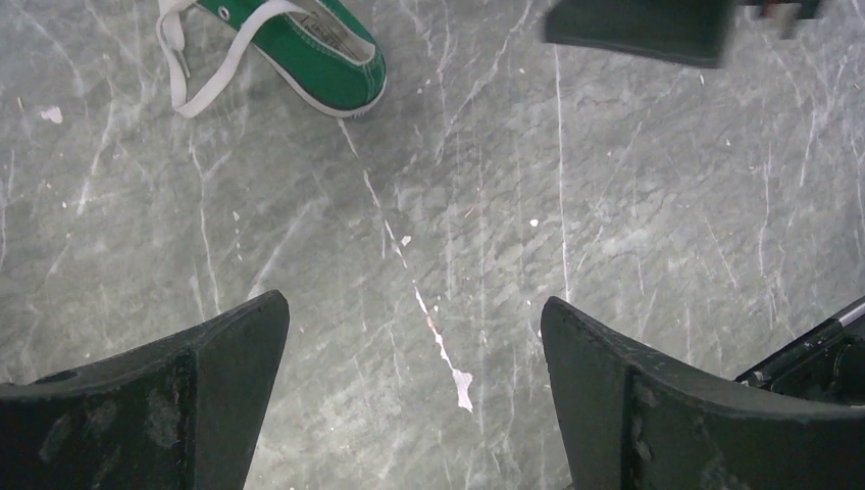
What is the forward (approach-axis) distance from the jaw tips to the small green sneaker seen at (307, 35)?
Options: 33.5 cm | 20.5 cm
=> 20.5 cm
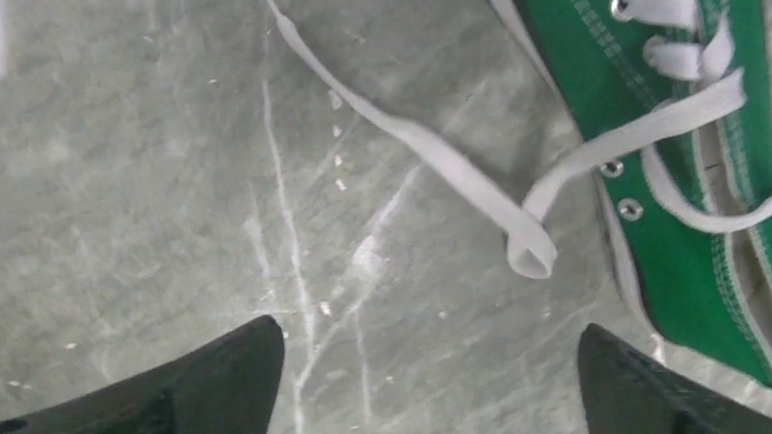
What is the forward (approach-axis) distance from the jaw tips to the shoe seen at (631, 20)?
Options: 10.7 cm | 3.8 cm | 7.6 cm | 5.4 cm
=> 7.6 cm
